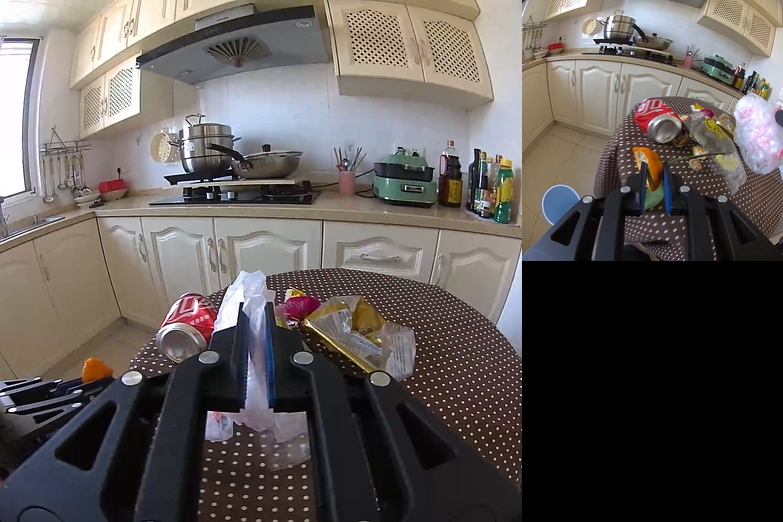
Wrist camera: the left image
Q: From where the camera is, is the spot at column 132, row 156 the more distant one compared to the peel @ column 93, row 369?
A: yes
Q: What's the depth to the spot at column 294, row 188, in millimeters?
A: 1073 mm
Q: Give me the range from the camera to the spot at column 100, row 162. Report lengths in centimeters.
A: 159.4 cm
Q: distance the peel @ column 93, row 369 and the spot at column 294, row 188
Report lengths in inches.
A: 41.0 in
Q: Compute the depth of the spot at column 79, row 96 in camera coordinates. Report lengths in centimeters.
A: 121.4 cm
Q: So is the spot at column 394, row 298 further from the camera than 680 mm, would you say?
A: no
